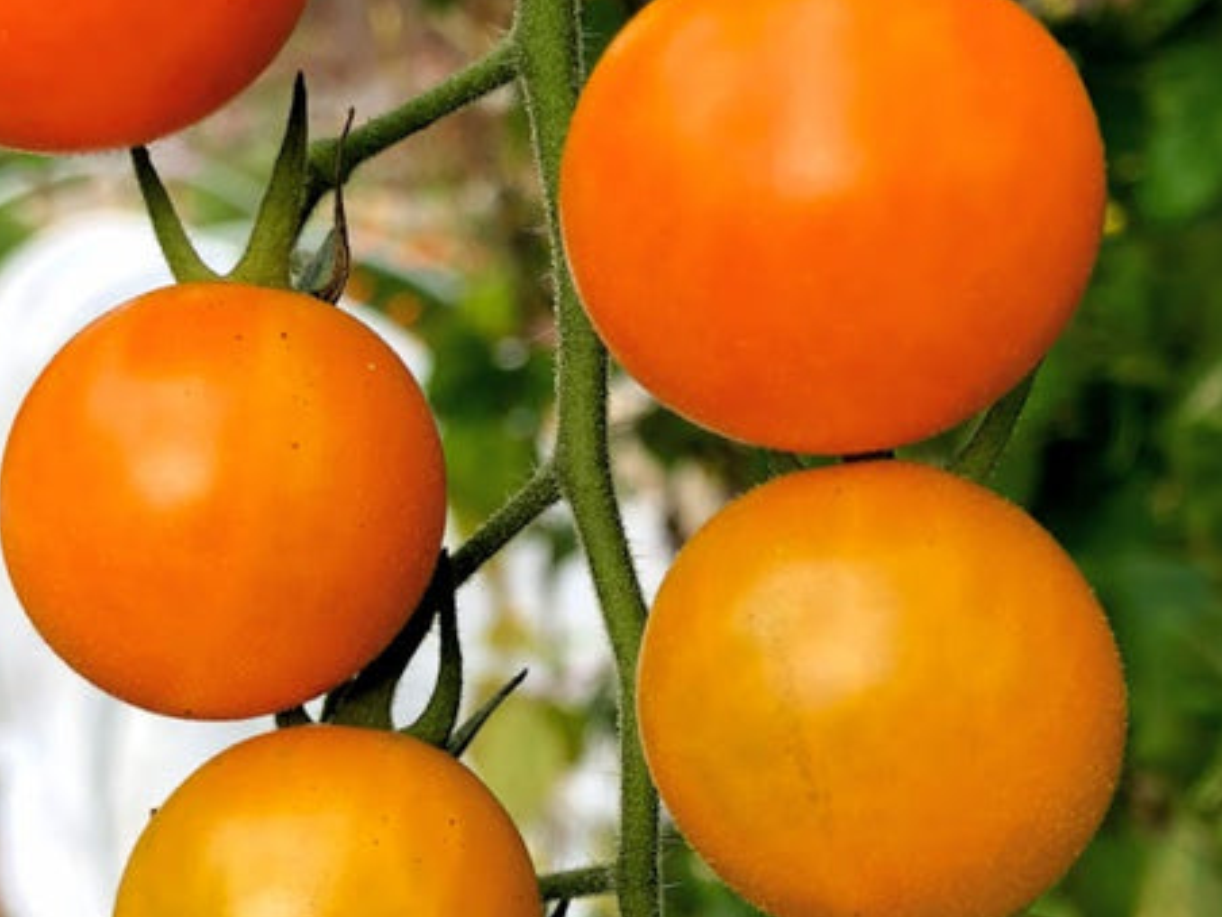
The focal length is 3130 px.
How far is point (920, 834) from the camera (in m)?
0.181
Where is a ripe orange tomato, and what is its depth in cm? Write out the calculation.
Pixel: (831, 198)
Edge pixels: (566, 220), (1101, 171)
Size in the image = √((1101 − 566)² + (220 − 171)²) = 537 px
Real size ≈ 3.0 cm
Distance from the camera = focal length × real size ÷ size in the image = 3130 × 3.0 ÷ 537 = 17.5 cm
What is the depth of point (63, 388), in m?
0.202
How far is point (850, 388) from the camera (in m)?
0.180
